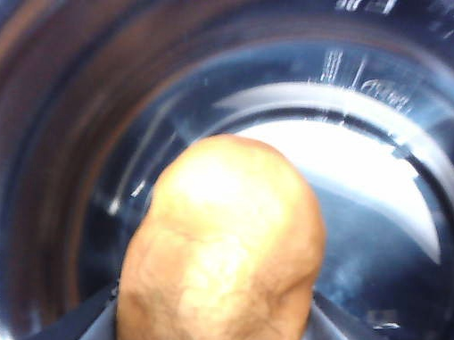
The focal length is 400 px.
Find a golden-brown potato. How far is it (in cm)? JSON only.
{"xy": [217, 269], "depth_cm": 8.3}
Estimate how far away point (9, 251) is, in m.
0.140
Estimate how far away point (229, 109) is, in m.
0.169
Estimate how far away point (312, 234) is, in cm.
9.3
